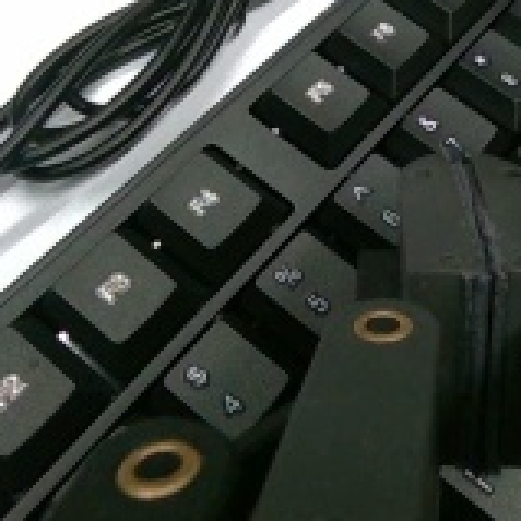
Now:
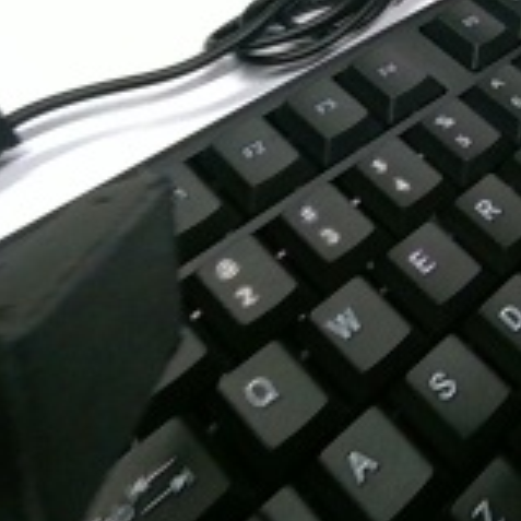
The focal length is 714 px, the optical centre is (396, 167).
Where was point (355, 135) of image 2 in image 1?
[158, 329]
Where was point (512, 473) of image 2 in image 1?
out of view
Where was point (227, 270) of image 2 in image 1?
out of view
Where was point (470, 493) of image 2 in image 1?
out of view
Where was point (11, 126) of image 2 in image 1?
out of view
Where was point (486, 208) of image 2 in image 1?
hidden
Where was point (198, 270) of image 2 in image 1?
out of view
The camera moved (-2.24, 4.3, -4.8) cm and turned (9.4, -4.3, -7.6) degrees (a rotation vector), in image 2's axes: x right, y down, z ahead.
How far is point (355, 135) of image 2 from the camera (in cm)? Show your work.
Same point in image 1: (158, 329)
Lens distortion: small
Corrected for the turn = (158, 329) rotated by (-9.4, 4.3, 7.6) degrees = (179, 421)
Shift in y = 421 - 135 = 286 px
Pixels from centre = 421 - 167 = 254 px
Depth = (focal length * move down - pixels from centre * move ahead) / shift = (714 * 4.3 - 254 * (-4.8)) / 286 = (3070.2 - (-1219.2)) / 286 = 4289.4 / 286 = 15.0 cm
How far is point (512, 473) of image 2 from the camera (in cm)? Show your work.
Same point in image 1: out of view, so can't triangulate
Depth: about 11.3 cm
